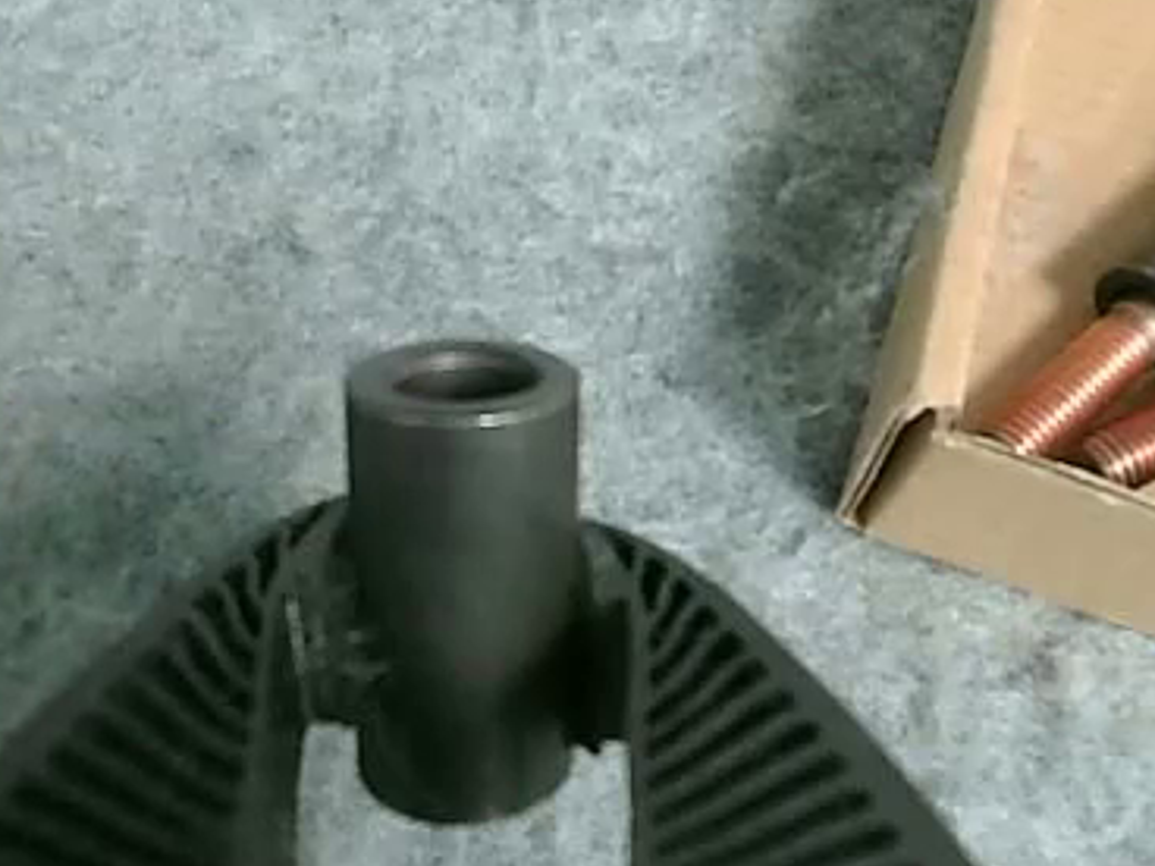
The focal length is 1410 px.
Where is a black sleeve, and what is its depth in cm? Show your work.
Pixel: (459, 531)
Opposite edges: (454, 339), (469, 822)
Apparent size = sqrt((469 - 454)^2 + (822 - 339)^2) = 483 px
Actual size: about 3.9 cm
Distance = focal length * actual size / apparent size = 1410 * 3.9 / 483 = 11.4 cm
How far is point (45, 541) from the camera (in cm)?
17.8
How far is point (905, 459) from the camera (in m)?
0.162
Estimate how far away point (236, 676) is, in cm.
10.1
